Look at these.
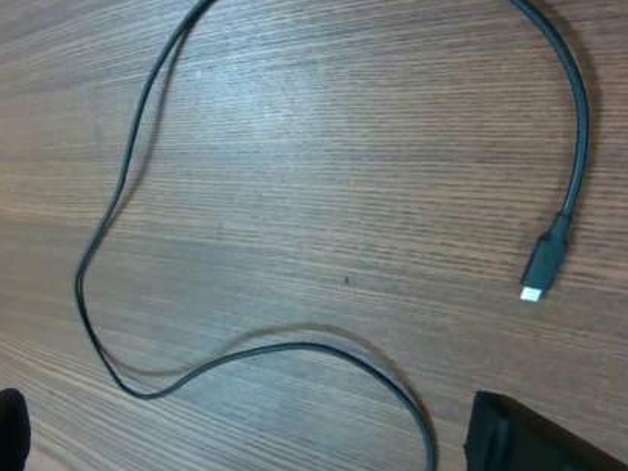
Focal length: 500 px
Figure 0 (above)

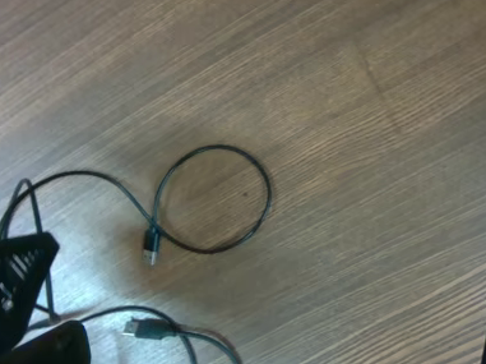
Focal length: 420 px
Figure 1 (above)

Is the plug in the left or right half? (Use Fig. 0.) right
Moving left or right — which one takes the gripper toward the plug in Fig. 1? left
